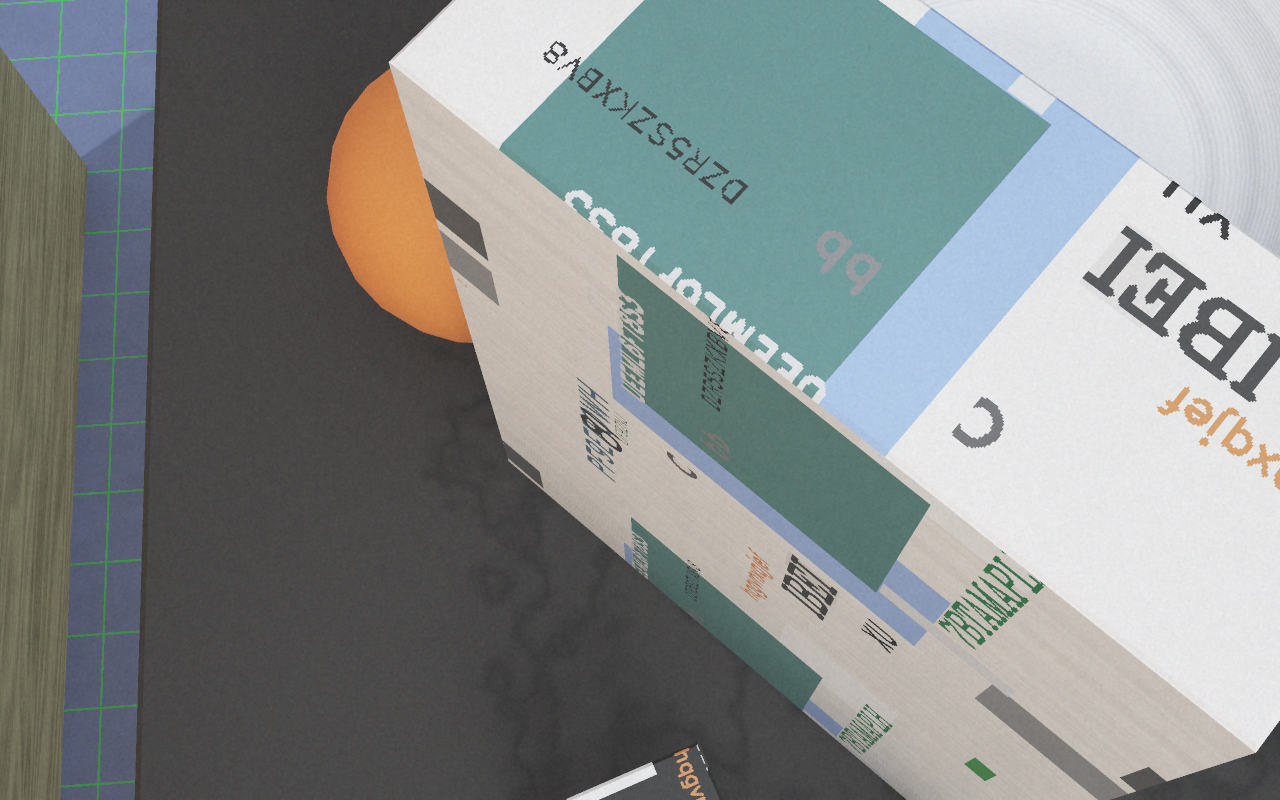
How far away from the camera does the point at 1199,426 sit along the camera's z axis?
0.215 m

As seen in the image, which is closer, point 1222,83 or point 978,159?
point 978,159

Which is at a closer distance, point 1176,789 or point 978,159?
point 978,159

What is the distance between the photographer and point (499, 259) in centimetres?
27.6

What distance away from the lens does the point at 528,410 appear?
357mm

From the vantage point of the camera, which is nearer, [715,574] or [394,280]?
[715,574]

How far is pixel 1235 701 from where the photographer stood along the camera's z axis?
0.669ft

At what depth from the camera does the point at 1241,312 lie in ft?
0.723

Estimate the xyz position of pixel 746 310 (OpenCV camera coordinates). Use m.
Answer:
(0.014, -0.012, 0.221)

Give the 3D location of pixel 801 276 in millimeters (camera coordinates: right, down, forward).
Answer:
(22, -17, 222)

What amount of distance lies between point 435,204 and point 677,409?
54mm

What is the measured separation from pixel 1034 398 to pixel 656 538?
0.161 meters

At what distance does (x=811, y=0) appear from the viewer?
236 millimetres

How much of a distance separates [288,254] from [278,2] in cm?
8.0

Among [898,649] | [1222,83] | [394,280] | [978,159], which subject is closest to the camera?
[978,159]

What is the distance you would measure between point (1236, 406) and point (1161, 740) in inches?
1.87

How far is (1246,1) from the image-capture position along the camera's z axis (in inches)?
17.60

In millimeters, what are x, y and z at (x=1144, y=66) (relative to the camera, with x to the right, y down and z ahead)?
(142, -94, 459)

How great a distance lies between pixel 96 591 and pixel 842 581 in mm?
1158

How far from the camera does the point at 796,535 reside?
278 mm

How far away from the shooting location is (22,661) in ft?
3.992

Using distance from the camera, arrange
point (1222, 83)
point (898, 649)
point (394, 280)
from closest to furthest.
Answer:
point (898, 649) → point (394, 280) → point (1222, 83)

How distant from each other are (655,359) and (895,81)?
57 mm
